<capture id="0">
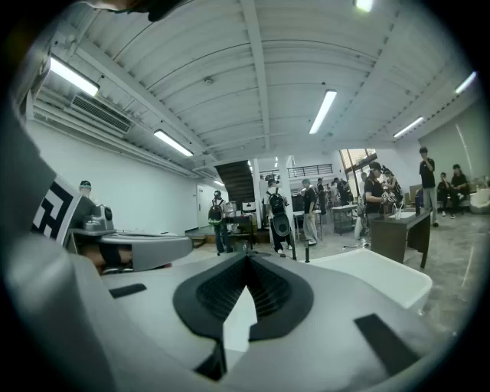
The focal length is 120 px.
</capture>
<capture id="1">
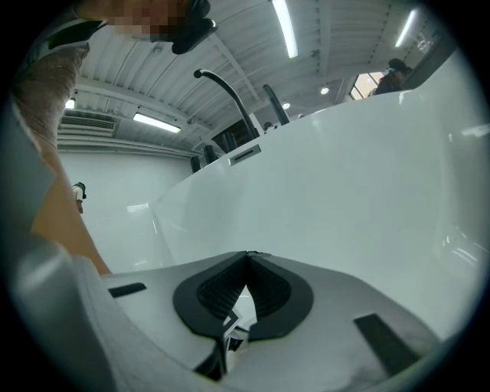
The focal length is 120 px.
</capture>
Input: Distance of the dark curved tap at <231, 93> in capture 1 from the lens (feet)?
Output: 1.2 ft.
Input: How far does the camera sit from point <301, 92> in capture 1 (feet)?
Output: 7.4 ft.
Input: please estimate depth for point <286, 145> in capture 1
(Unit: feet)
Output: 0.9 ft.
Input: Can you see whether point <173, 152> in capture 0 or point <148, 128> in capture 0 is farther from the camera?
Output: Point <173, 152> in capture 0.
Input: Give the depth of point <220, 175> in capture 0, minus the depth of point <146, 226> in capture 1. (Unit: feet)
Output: 12.9 ft.
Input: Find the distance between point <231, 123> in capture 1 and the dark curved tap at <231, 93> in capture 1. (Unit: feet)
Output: 10.5 ft.
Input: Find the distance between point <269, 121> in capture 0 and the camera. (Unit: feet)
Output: 7.6 ft.
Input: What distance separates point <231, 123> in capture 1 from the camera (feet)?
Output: 10.0 ft.
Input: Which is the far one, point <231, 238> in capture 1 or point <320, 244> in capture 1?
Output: Point <231, 238> in capture 1.
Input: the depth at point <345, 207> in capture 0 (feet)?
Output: 8.6 ft.
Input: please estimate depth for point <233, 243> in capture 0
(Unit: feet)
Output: 9.8 ft.
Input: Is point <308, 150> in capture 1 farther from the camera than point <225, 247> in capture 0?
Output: No.
